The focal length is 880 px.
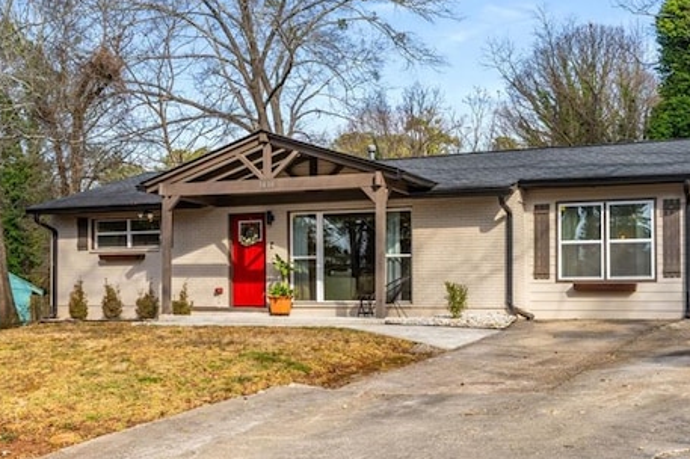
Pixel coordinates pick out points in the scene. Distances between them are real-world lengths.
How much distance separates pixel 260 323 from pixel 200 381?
21.0 ft

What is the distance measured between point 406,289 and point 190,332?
4.73m

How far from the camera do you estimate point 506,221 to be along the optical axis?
625 inches

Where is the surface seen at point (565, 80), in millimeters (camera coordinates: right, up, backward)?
(8323, 5616, -32940)

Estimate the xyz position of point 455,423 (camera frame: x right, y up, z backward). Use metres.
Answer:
(0.93, -1.64, -7.48)

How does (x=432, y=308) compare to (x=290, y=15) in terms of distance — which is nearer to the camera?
(x=432, y=308)

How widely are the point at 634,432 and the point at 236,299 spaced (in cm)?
1276

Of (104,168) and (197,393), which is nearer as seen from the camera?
(197,393)

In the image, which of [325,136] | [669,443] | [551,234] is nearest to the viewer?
[669,443]

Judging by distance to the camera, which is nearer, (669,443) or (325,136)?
(669,443)

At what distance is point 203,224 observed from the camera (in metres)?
18.9

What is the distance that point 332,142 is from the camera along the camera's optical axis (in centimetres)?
3791

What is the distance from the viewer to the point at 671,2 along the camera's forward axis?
94.4ft

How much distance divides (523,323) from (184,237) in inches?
304

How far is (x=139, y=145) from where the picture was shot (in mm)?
29680

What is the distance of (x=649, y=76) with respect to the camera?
32.8 m

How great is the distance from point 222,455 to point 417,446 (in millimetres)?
1500

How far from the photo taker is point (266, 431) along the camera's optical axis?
7.68 m

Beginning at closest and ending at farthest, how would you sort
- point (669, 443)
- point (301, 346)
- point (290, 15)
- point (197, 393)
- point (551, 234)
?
point (669, 443), point (197, 393), point (301, 346), point (551, 234), point (290, 15)

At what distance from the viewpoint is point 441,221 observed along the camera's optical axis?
16.5 m

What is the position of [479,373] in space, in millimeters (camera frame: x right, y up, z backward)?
(1559, -1672, -10219)

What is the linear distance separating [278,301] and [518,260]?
4.74m

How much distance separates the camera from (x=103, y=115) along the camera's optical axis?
28.8m
